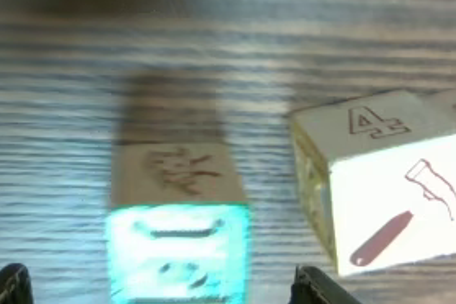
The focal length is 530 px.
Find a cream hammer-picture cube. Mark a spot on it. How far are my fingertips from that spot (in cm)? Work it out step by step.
Where the fingertips would meet: at (157, 295), depth: about 9.5 cm
Cream hammer-picture cube: at (383, 149), depth: about 10.9 cm
Ahead = object depth - fingertip depth = 10.9 - 9.5 = 1.4 cm
Right of the fingertips: about 4.6 cm
Down from the fingertips: about -2.5 cm
Total distance = sqrt(ahead^2 + right^2 + down^2) = sqrt(1.4^2 + 4.6^2 + (-2.5)^2) = 5.4 cm
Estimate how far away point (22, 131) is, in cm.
13.4
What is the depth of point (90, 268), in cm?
14.8
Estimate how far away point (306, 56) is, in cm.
13.1
